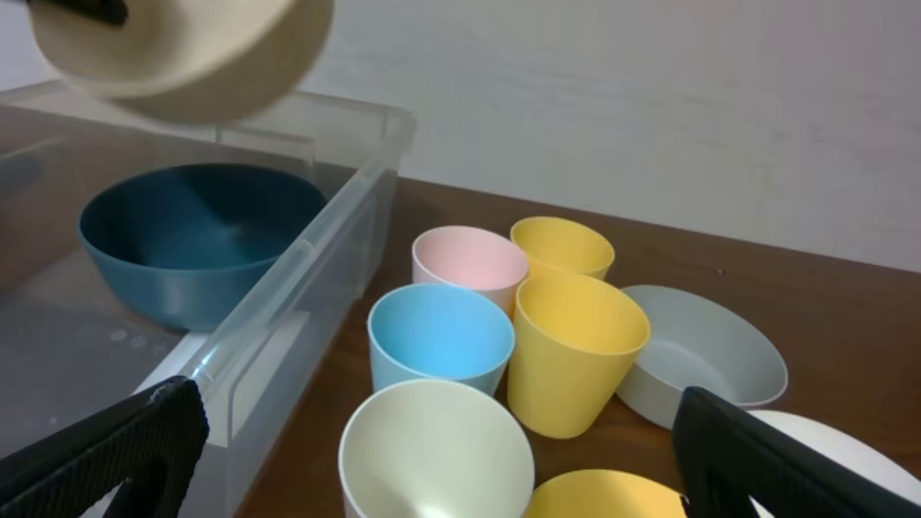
**Question:** Which side of the image centre is crowded by the container at pixel (58, 352), right or left?
**Answer:** left

**Question:** Shifting my gaze from the yellow cup at pixel (582, 326) to the light blue cup at pixel (441, 329) in this shot, do my eyes move left or right?
**Answer:** left

**Question:** If a sheet slid horizontally across the camera's lens and covered the light blue cup at pixel (441, 329) before the yellow cup at pixel (582, 326), which side did it come in from, right or left?
**Answer:** left

